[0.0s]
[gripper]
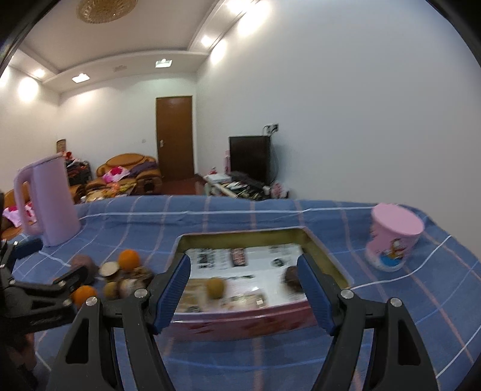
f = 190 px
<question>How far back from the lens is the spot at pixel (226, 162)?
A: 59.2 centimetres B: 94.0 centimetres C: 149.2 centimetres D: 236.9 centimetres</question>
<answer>D</answer>
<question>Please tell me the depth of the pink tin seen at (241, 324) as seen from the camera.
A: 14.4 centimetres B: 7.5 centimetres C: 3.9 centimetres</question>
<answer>A</answer>
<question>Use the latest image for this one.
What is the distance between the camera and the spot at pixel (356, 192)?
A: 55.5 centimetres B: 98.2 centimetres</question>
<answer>B</answer>
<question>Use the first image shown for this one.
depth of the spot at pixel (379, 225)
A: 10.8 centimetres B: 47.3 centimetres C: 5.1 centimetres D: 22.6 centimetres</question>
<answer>D</answer>
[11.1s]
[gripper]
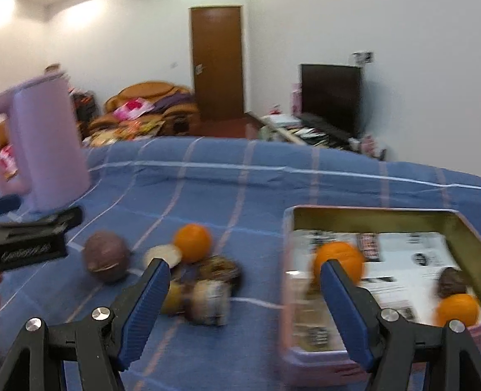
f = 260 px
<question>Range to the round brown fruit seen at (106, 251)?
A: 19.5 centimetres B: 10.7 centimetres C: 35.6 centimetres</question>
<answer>A</answer>
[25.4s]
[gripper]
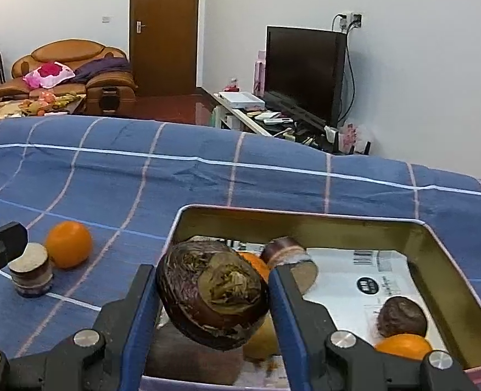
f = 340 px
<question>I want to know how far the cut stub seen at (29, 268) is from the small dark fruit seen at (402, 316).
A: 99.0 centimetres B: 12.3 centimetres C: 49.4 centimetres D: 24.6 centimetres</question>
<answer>D</answer>
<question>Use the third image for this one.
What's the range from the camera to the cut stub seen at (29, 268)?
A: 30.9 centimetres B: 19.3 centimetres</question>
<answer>B</answer>
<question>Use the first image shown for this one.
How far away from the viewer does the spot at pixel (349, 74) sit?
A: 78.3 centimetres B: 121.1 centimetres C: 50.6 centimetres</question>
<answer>A</answer>
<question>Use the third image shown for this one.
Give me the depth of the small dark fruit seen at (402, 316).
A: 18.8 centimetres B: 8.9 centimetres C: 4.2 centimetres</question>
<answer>A</answer>
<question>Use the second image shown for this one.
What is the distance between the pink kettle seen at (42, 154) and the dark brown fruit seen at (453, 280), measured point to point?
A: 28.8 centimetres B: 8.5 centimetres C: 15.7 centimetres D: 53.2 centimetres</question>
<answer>D</answer>
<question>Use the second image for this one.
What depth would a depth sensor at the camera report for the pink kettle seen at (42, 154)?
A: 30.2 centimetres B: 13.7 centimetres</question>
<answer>A</answer>
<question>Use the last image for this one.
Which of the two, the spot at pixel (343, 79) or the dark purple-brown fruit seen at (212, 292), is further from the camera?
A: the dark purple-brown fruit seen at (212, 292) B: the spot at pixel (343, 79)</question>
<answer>B</answer>
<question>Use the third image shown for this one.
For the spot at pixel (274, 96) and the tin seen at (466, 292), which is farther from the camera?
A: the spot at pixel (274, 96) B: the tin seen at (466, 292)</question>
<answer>A</answer>
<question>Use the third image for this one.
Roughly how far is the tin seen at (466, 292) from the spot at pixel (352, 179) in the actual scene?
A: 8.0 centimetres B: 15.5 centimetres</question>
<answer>B</answer>
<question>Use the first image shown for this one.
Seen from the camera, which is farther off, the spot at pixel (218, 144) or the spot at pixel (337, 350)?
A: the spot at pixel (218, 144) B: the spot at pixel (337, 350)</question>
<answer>A</answer>
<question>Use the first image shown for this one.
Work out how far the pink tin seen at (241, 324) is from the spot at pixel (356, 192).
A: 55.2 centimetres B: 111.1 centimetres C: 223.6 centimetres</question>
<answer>B</answer>
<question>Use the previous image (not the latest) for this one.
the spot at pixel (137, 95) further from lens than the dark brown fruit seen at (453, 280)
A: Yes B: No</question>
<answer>A</answer>
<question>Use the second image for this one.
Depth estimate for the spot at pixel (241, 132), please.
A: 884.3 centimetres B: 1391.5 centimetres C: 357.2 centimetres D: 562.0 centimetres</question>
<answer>C</answer>
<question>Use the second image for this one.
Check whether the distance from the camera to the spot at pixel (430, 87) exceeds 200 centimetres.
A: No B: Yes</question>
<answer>A</answer>
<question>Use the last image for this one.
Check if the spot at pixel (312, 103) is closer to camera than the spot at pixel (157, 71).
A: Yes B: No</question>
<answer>A</answer>
